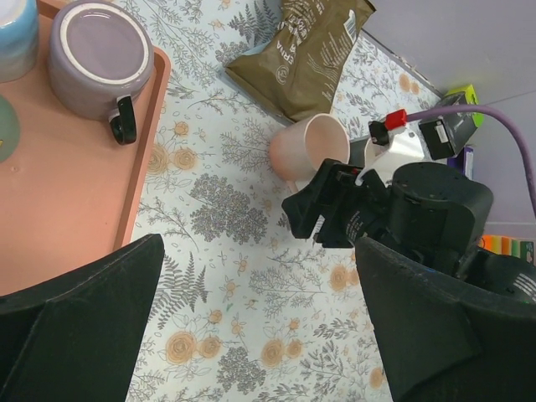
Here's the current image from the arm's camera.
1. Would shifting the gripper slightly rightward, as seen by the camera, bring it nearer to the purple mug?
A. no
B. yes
A
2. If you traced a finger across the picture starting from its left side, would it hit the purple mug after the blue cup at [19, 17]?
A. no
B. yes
B
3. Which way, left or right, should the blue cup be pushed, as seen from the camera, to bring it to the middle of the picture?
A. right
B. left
A
